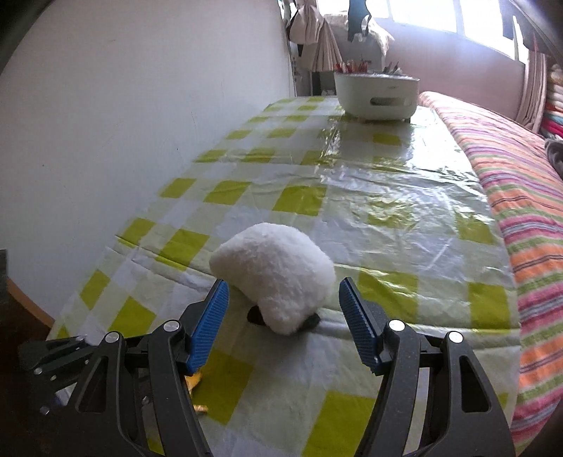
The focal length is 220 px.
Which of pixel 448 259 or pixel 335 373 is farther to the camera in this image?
pixel 448 259

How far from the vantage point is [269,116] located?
0.564 meters

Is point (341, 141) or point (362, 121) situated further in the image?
point (362, 121)

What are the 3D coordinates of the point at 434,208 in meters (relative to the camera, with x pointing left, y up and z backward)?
(-0.185, 0.027, -0.218)

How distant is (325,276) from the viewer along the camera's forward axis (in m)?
0.144

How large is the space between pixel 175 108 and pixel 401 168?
0.624 m

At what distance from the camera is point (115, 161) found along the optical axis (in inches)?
15.86

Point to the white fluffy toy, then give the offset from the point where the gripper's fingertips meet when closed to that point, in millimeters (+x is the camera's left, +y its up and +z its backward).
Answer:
[276,274], offset (5, 7, -11)

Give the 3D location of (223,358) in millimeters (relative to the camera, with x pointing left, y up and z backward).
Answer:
(47, -100, -144)

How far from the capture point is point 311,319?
0.152 m

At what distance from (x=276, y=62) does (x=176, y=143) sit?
81.5 centimetres

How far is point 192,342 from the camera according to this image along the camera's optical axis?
0.071 m

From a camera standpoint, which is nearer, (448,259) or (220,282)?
(220,282)

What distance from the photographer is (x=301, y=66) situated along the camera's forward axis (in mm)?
1200

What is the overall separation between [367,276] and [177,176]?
37.4 cm

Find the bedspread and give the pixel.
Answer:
(528,218)

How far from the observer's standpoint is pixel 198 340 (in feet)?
0.242

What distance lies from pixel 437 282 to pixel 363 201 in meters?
0.129

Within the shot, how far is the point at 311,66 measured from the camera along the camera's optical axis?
1.172 m
